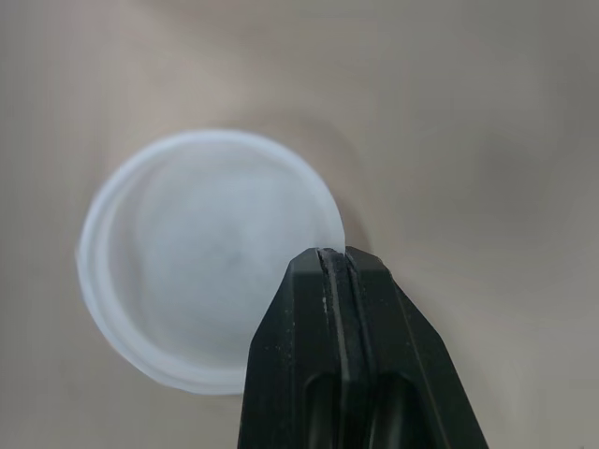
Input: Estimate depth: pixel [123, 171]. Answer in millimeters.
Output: I'd estimate 98 mm.
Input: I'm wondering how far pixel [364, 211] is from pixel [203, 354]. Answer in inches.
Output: Around 2.3 in, point to point.
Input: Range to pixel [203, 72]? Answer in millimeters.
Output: That's 101 mm.
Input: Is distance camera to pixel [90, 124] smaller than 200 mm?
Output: yes
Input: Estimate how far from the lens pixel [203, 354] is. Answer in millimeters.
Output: Somewhere near 98 mm.
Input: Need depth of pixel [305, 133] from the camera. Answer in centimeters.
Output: 9.9 cm, roughly.
